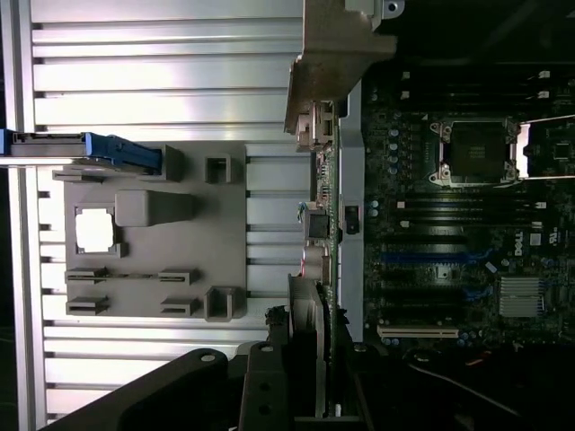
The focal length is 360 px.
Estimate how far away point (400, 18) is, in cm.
24.7
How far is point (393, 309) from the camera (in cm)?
39.7
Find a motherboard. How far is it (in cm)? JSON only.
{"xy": [470, 235], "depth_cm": 38.9}
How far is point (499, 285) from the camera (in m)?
0.387
